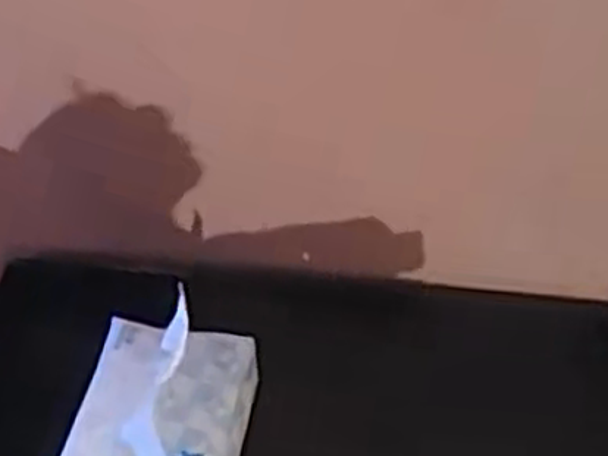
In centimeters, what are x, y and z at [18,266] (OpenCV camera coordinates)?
(-23.2, 3.2, 85.1)

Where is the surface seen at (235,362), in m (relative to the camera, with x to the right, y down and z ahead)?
(-0.039, 0.078, 0.586)

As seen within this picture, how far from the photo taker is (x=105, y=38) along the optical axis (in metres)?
0.560

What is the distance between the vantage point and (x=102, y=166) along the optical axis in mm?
653

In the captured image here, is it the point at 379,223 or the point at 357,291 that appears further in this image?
the point at 357,291

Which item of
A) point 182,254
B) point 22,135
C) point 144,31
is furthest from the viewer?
point 182,254

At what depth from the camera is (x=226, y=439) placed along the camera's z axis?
56.4 cm

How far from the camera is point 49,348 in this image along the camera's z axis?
2.890ft

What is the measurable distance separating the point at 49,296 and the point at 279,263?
25.3 centimetres

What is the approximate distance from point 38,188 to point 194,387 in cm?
18.3

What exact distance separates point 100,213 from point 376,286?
195 mm

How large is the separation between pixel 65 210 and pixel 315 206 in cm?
16.6

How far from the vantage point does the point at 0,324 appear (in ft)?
2.874

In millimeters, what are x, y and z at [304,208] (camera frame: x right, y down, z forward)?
(1, -12, 661)

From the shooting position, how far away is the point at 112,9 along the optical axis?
540 millimetres

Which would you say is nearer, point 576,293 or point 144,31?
point 144,31

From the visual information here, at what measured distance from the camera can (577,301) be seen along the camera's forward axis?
0.689m

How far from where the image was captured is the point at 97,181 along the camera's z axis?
663 millimetres

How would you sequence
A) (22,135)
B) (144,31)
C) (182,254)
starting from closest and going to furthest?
(144,31) < (22,135) < (182,254)

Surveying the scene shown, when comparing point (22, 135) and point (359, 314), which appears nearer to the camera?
point (22, 135)

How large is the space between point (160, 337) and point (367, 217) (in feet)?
0.509

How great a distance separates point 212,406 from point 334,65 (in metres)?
0.233

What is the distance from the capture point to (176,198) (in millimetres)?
665
